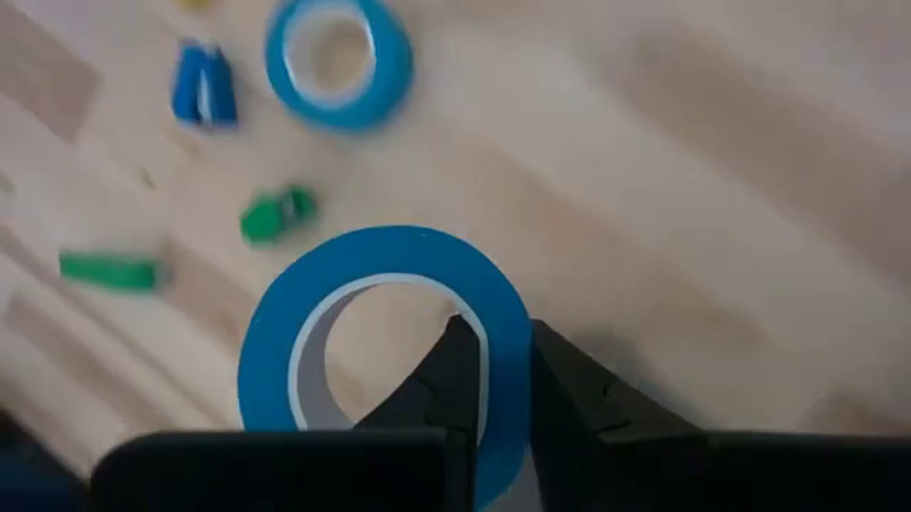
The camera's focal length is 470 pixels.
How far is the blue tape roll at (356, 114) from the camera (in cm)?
20.9
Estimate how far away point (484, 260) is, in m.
0.097
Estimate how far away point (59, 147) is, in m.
0.271
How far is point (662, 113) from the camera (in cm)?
19.8
